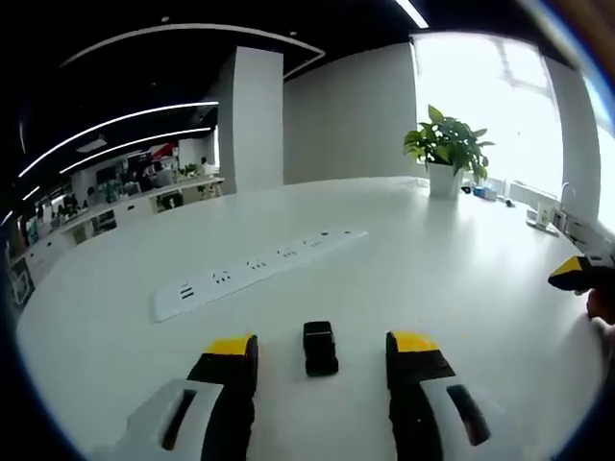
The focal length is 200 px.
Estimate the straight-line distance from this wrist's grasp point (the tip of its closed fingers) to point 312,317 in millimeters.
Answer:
23

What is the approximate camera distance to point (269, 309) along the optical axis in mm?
153

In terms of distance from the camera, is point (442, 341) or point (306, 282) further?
point (306, 282)

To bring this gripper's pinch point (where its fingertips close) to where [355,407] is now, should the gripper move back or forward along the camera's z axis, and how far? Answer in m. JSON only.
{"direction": "back", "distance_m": 0.046}

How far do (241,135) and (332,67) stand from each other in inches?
66.92

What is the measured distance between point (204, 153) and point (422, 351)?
6050mm

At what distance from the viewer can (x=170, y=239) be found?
0.968 feet

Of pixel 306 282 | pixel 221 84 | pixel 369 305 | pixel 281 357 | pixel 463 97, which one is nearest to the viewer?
pixel 281 357

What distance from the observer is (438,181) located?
0.659 meters

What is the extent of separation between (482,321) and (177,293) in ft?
0.924

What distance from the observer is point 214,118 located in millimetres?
4112

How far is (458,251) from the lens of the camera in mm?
241

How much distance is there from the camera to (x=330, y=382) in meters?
0.095

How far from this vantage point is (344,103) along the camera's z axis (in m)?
2.231

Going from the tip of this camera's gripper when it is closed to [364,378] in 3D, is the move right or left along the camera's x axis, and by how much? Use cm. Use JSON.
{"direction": "right", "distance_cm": 3.0}

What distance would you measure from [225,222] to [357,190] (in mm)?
472

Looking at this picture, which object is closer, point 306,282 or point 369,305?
point 369,305

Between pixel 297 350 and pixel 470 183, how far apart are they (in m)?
1.423

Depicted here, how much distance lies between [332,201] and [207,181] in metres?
1.779

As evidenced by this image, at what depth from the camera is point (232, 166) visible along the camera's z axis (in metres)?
2.015

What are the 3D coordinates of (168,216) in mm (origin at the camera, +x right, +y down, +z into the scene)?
(-410, -71, 452)

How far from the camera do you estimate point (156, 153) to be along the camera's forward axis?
3870mm

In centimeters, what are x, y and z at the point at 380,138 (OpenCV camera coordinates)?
(74.5, -122.1, 210.3)

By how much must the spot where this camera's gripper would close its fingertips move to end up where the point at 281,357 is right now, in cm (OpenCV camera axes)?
(-2.0, 2.1, -1.3)

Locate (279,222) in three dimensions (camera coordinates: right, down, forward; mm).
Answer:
(-68, -36, 362)

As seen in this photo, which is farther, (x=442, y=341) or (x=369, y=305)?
(x=369, y=305)

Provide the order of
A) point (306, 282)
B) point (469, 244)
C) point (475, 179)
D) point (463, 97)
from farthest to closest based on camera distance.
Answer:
point (463, 97), point (475, 179), point (469, 244), point (306, 282)
